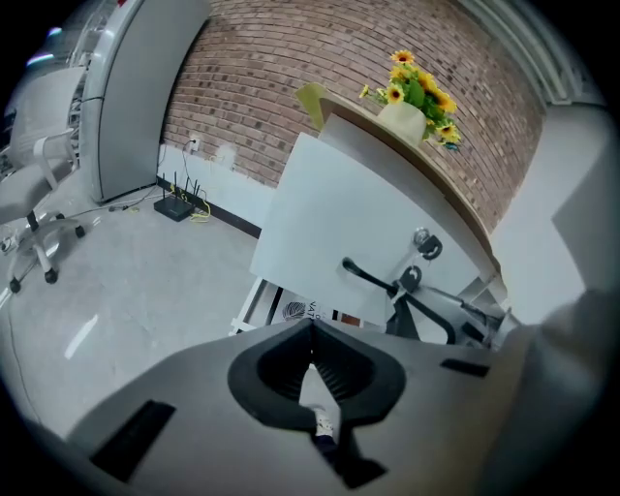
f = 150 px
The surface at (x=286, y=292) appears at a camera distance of 16 inches.
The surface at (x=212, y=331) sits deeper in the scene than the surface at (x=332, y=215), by 12 inches.
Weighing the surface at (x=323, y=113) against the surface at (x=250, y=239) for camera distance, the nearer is the surface at (x=323, y=113).
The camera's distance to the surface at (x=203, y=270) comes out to 24 inches.
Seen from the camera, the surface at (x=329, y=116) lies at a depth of 9 inches.
